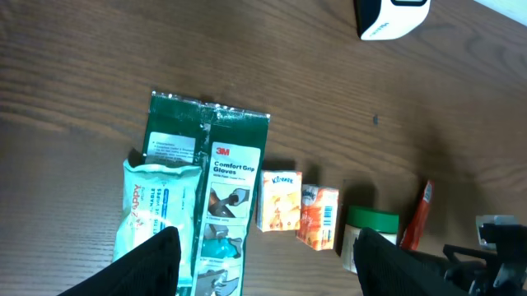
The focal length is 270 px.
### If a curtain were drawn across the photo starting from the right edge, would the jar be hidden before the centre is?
yes

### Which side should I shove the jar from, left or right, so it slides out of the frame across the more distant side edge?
right

